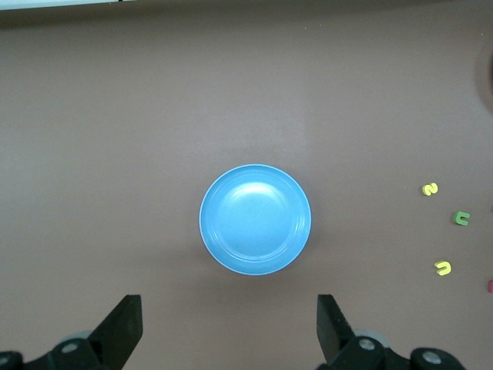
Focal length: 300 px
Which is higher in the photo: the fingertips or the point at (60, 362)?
the fingertips
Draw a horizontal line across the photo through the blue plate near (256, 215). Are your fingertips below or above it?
below
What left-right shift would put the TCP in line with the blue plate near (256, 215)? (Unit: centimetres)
2.3 centimetres to the right
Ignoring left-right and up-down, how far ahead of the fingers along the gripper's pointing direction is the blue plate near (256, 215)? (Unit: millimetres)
about 379 millimetres
